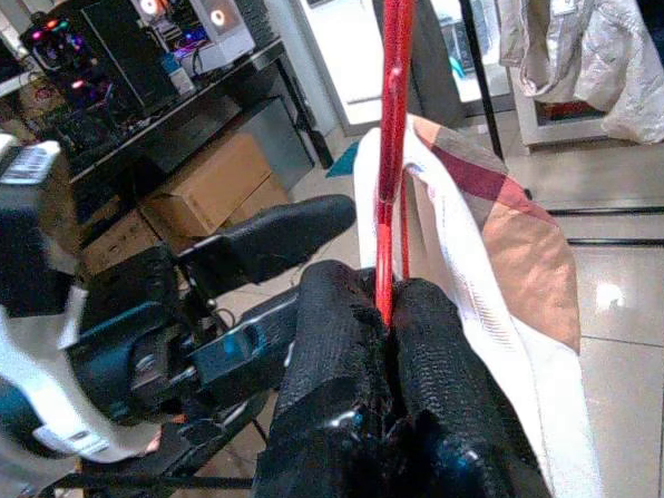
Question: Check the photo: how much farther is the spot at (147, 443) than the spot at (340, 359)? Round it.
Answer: 0.09 metres

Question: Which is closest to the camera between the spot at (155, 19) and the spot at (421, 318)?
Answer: the spot at (421, 318)

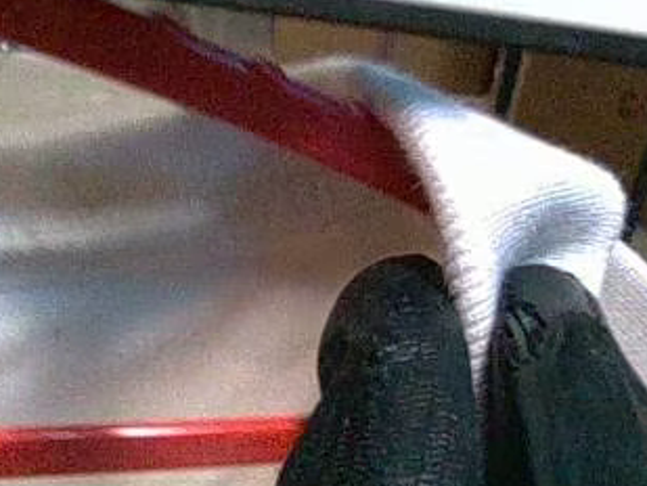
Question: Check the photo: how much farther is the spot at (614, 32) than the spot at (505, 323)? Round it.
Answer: 0.39 metres

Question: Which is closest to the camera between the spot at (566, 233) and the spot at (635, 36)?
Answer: the spot at (566, 233)

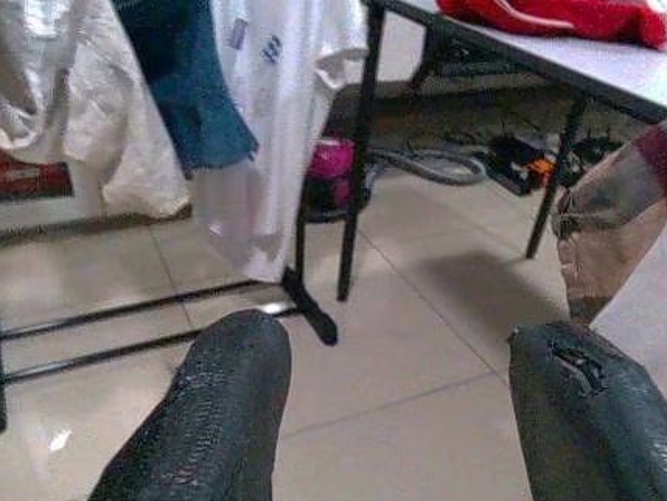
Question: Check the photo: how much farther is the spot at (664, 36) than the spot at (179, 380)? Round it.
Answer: 0.71 metres

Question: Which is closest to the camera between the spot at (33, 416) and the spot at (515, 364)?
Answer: the spot at (515, 364)

